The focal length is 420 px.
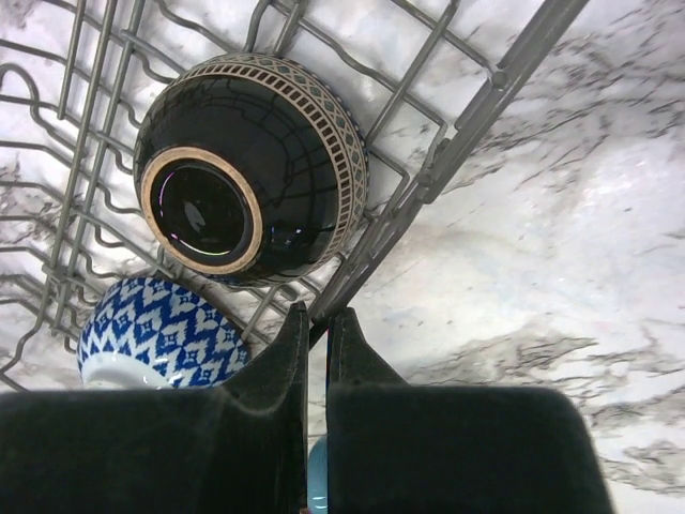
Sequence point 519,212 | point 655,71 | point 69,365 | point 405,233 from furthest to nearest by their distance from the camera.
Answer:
point 69,365
point 405,233
point 519,212
point 655,71

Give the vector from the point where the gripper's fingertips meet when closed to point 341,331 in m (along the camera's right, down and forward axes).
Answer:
(0.005, 0.000, -0.034)

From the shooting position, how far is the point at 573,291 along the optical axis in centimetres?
21.0

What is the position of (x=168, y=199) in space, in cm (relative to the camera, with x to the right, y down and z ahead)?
(-7.1, -2.4, 16.7)

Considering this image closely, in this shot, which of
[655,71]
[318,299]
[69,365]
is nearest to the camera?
[655,71]

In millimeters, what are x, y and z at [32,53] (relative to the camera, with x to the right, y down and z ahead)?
(-174, -115, 230)

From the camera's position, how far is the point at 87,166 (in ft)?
0.839

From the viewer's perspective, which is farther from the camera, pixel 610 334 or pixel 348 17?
pixel 610 334

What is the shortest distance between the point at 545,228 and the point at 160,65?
211mm

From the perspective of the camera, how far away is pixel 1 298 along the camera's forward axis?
1.099 feet

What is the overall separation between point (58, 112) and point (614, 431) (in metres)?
0.371

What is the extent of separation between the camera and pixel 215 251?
171mm

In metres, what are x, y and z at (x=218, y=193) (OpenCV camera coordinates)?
(-0.048, -0.025, 0.159)

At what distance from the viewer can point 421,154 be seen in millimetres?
201

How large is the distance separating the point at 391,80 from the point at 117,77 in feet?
0.484

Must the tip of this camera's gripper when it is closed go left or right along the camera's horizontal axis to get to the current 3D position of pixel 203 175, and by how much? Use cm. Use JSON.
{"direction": "left", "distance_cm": 4.7}

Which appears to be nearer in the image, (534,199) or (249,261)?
(249,261)

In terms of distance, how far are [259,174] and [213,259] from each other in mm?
43

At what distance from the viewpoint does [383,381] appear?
80 millimetres

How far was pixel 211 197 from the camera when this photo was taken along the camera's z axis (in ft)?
0.529

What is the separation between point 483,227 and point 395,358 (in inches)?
3.88

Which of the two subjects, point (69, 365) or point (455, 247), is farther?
point (69, 365)

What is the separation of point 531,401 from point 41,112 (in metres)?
0.307

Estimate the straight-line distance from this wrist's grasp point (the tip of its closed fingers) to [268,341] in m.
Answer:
0.141

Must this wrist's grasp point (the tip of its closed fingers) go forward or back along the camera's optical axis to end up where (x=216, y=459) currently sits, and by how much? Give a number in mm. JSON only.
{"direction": "back", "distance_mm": 103}

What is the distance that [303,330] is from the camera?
4.58 inches

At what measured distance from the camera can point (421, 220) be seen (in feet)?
0.706
